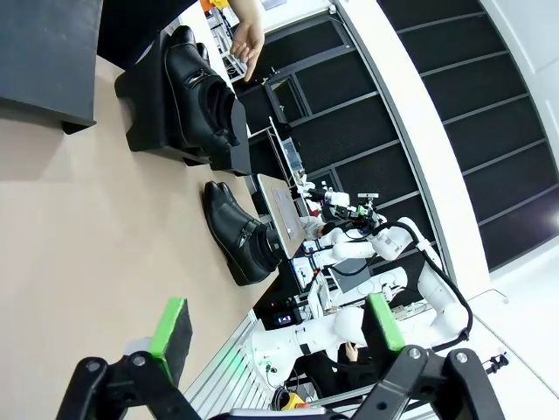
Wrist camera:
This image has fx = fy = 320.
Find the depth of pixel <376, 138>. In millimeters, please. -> Approx. 4752 mm
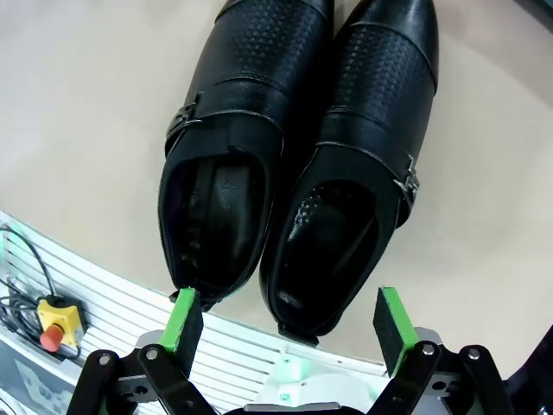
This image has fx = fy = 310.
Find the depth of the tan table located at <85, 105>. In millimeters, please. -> Approx. 241 mm
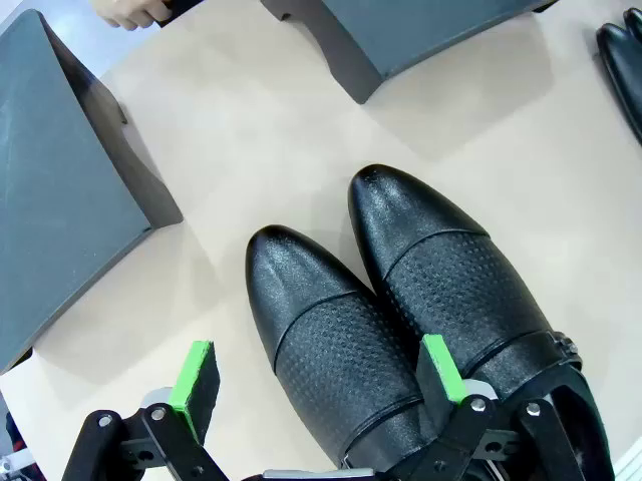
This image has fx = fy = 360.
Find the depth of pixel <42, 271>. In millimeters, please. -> Approx. 201 mm
